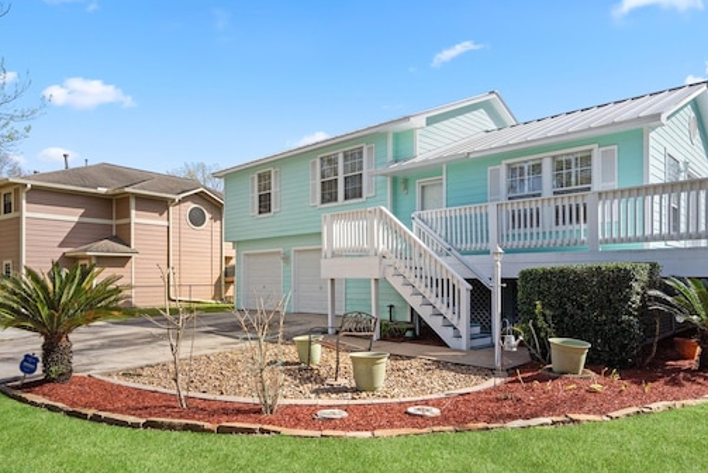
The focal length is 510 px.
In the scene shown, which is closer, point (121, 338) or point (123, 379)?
point (123, 379)

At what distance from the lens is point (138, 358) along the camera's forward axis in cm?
875

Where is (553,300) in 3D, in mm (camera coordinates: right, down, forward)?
(2936, 937, 7253)

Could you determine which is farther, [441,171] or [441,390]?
[441,171]

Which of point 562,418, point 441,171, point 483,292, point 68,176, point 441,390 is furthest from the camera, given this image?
point 68,176

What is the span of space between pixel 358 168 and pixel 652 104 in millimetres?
7455

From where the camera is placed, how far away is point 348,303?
14.7 metres

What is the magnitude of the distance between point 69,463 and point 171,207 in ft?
67.0

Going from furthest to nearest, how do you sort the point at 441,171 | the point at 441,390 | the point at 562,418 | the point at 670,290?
the point at 441,171 → the point at 670,290 → the point at 441,390 → the point at 562,418

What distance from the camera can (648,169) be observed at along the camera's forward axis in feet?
31.3

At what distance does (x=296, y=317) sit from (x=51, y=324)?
8529mm

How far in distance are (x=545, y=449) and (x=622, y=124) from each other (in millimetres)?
7319

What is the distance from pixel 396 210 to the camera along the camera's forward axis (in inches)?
537

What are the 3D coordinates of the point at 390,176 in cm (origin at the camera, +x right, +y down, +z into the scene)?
(99, -159, 1347)

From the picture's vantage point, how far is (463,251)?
10850 mm

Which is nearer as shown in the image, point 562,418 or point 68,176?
point 562,418

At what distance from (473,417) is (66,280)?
18.1 feet

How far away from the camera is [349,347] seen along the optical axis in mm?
9423

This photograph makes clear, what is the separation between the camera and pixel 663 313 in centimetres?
807

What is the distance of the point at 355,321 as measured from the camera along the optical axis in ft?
29.1

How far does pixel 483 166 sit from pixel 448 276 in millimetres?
4102

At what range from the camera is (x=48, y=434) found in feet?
15.7

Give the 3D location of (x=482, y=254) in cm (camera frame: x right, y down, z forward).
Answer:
(286, 39, 1113)
